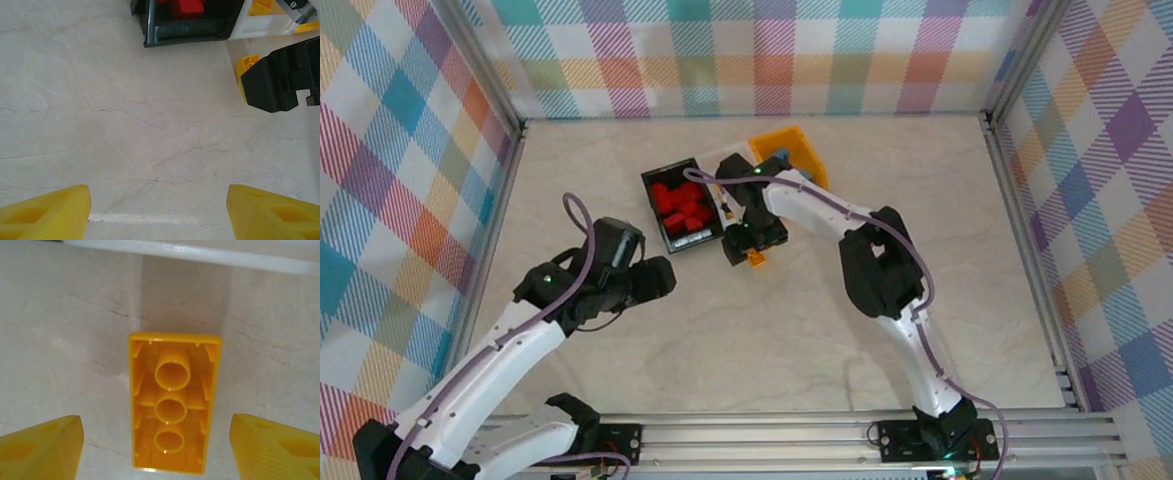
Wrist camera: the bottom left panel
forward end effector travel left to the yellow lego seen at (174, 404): 5mm.
